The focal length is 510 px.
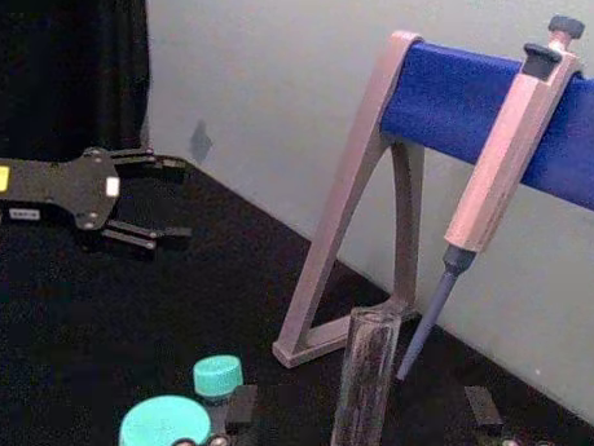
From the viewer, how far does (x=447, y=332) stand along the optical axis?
19.64 inches

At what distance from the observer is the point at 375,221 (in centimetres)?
57.0

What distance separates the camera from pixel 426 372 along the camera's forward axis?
0.44 metres

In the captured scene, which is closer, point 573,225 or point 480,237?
point 480,237

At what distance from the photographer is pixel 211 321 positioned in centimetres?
48.2

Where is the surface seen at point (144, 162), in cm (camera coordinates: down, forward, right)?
(-4.9, 42.7, -12.3)

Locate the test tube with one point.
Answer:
(365, 402)

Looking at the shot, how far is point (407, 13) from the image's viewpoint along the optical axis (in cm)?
49.6

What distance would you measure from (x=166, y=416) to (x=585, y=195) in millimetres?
235

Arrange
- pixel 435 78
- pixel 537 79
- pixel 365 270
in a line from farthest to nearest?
pixel 365 270
pixel 435 78
pixel 537 79

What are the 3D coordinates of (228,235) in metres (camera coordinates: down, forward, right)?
(0.017, 0.652, -0.085)

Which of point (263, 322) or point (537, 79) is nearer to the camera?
point (537, 79)

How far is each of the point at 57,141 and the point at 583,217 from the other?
0.90m

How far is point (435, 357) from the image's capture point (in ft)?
1.51

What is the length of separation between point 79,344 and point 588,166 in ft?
1.32

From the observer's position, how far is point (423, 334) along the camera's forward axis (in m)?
0.31

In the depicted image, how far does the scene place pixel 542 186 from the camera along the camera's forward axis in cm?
28.1

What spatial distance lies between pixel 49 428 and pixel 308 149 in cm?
41.8
